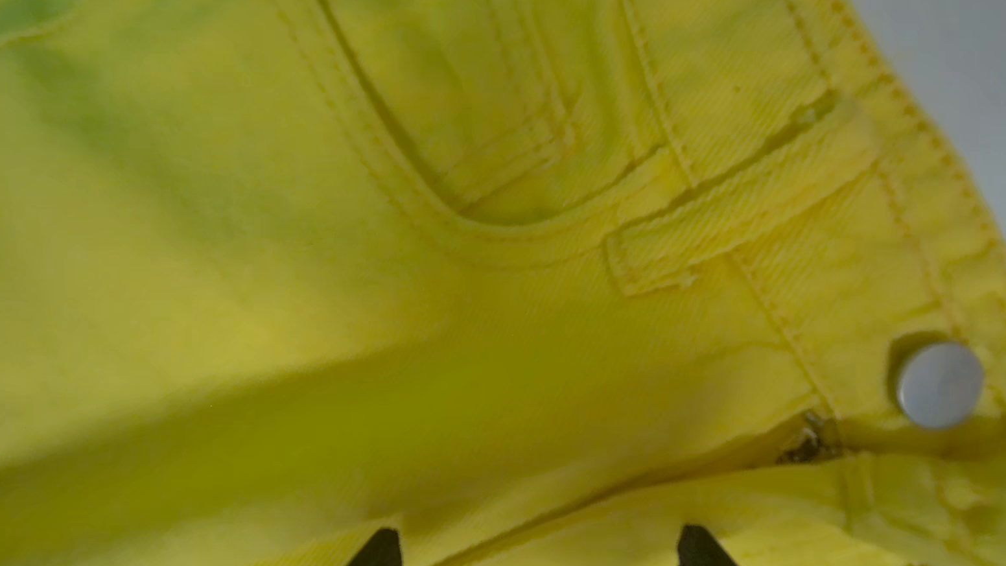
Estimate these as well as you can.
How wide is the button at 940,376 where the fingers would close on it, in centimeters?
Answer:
1.9 centimeters
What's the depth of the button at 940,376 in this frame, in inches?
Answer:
3.9 inches
